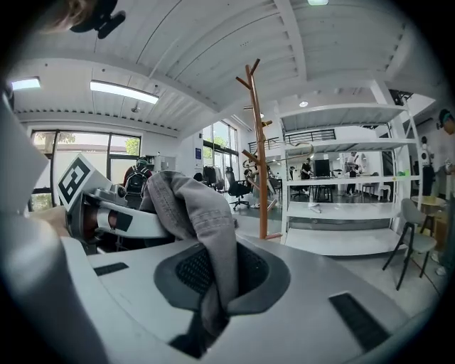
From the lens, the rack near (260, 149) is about 43 cm away.
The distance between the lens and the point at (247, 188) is 279 cm.
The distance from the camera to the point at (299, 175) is 136 cm.
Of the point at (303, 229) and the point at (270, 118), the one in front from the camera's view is the point at (303, 229).
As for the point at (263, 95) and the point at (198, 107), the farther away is the point at (198, 107).
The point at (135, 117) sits 213 cm from the camera.
